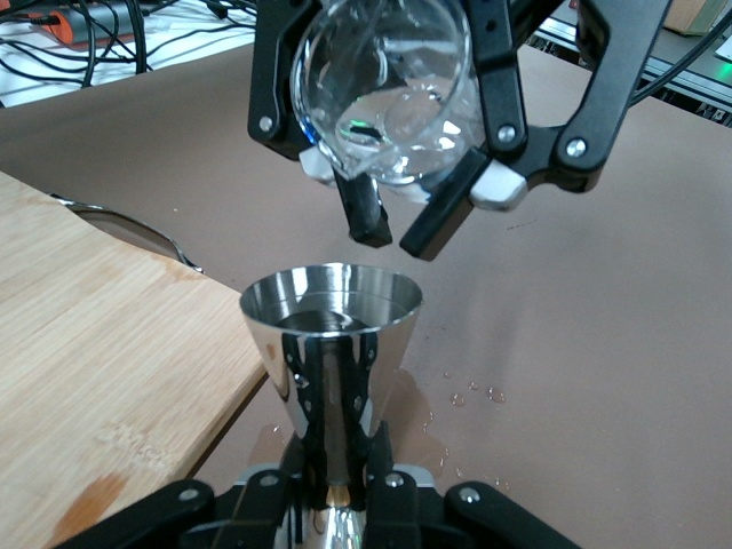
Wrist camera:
Q: please estimate depth for the surface at column 190, row 68
Measure in centimeters. Use a full sentence.
A: The surface at column 190, row 68 lies at roughly 47.9 cm from the camera.
Q: Which is farther away in this picture, the surface at column 397, row 197 or the surface at column 29, row 516? Use a full sentence.
A: Looking at the surface at column 397, row 197 and the surface at column 29, row 516, the one further back is the surface at column 397, row 197.
Q: depth check: the surface at column 435, row 247 vs the surface at column 283, row 176, which is farther
Use a full sentence.
A: Of the surface at column 435, row 247 and the surface at column 283, row 176, the one with the larger depth is the surface at column 283, row 176.
Q: Quick one: depth of the surface at column 28, row 370? Measure in centimeters. Use a full sentence.
A: From the viewpoint of this photo, the surface at column 28, row 370 is 18.6 cm away.
Q: camera to the surface at column 516, row 72 distance pls
Measure in centimeters. Use a full sentence.
A: The surface at column 516, row 72 lies at roughly 13.5 cm from the camera.
